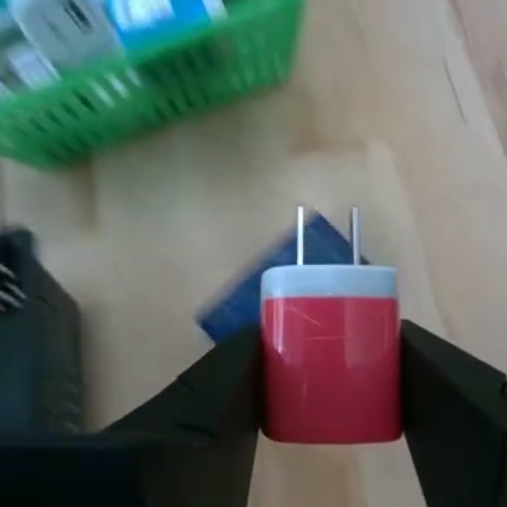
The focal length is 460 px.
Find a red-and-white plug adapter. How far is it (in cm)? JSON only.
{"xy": [330, 347], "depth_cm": 8.5}
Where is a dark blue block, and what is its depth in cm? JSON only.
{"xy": [317, 244], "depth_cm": 16.8}
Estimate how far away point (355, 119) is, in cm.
19.9
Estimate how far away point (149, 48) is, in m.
0.151
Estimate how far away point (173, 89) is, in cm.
17.9
